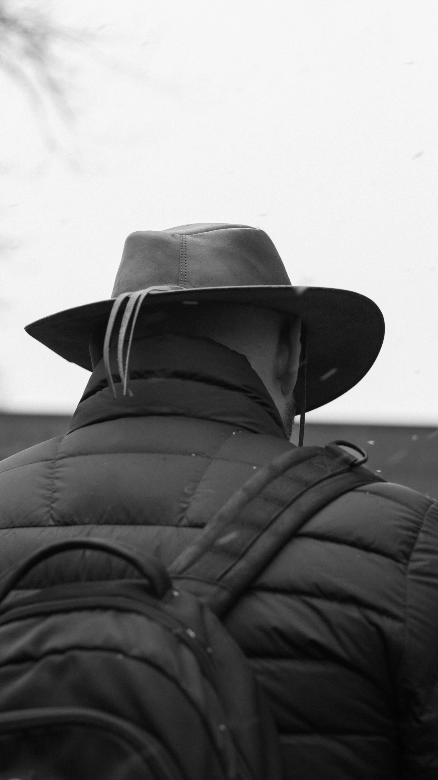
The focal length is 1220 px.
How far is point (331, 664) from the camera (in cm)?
90.6
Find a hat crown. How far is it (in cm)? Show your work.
Position in the image: (199, 258)
Endpoints: (121, 261), (279, 255)
Apparent size = √((279 − 121)² + (261 − 255)²) = 158 px
Actual size ≈ 15.9 cm
Depth = focal length × actual size ÷ apparent size = 1220 × 15.9 ÷ 158 = 122.8 cm
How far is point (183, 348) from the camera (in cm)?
107.1
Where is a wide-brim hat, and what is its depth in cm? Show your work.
Position in the image: (232, 282)
Endpoints: (32, 323), (382, 326)
Apparent size = √((382 − 32)² + (326 − 323)²) = 350 px
Actual size ≈ 35.6 cm
Depth = focal length × actual size ÷ apparent size = 1220 × 35.6 ÷ 350 = 124.1 cm
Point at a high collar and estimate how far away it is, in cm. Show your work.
Position in the image: (182, 387)
Endpoints: (88, 382), (266, 390)
Apparent size = √((266 − 88)² + (390 − 382)²) = 178 px
Actual size ≈ 15.5 cm
Depth = focal length × actual size ÷ apparent size = 1220 × 15.5 ÷ 178 = 106.2 cm
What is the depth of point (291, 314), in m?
1.222
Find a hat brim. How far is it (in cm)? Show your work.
Position in the image: (319, 310)
Endpoints: (31, 323), (381, 335)
Apparent size = √((381 − 31)² + (335 − 323)²) = 350 px
Actual size ≈ 38.1 cm
Depth = focal length × actual size ÷ apparent size = 1220 × 38.1 ÷ 350 = 132.8 cm
